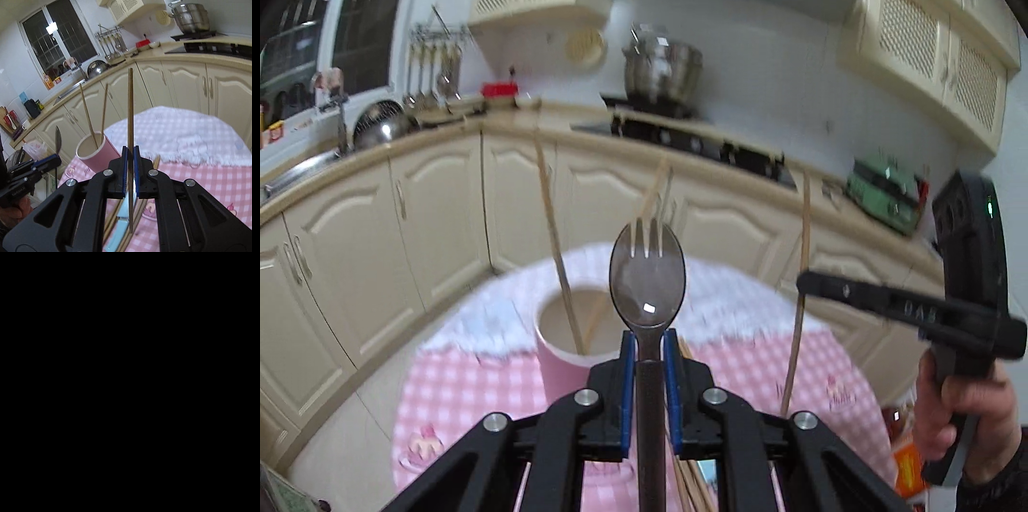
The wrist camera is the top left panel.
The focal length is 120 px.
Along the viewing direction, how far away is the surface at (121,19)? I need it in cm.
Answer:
Roughly 111.3 centimeters from the viewpoint.
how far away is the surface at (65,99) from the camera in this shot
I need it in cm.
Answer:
Looks like 102.7 centimeters.
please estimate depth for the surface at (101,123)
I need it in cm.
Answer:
I'd estimate 128.9 centimeters.
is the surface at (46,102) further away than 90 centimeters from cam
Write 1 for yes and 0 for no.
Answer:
1
